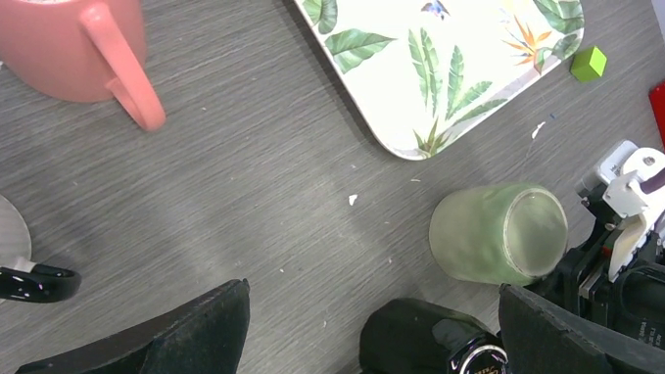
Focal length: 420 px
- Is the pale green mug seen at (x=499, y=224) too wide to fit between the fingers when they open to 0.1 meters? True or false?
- false
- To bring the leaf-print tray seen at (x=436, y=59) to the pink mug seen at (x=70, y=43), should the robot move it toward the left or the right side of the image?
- left
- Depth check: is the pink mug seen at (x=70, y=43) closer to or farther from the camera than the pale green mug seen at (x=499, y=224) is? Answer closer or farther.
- closer
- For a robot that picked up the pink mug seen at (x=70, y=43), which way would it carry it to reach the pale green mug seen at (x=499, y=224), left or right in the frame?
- right
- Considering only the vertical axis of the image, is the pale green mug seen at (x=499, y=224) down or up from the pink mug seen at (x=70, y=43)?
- down
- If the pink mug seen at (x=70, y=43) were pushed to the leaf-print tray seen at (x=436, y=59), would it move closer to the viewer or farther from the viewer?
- farther
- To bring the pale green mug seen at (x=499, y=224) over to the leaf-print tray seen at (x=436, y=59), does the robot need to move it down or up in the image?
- up
